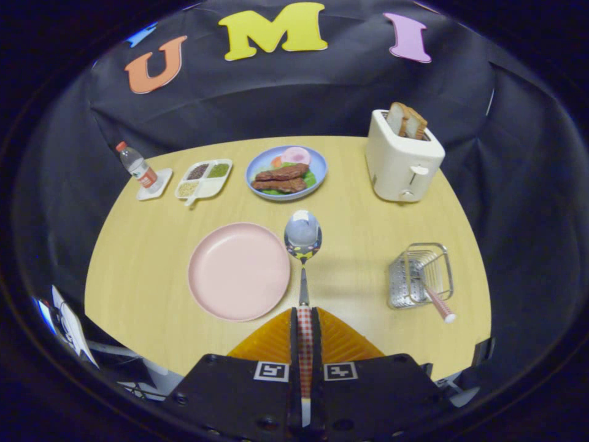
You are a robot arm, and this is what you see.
Which sits in front relative to the camera, the spoon located at 303,236 or the white toaster located at 402,160?
(1) the spoon
(2) the white toaster
Answer:
1
Straight-line distance, the spoon located at 303,236 to the pink plate located at 238,271?
(1) 23.0cm
(2) 32.6cm
Answer:
1
Which is at a greater distance from the camera, the divided white tray located at 205,178 or the round wooden table located at 355,221?
(1) the divided white tray
(2) the round wooden table
Answer:
1
How far is the pink plate located at 238,271 from where the picture was taken?
(1) 54.6cm
(2) 35.3cm
Answer:
2
What's the range from the camera to pixel 259,343?
(1) 8.6cm
(2) 16.2cm
(3) 4.5cm
(4) 2.4cm
Answer:
1
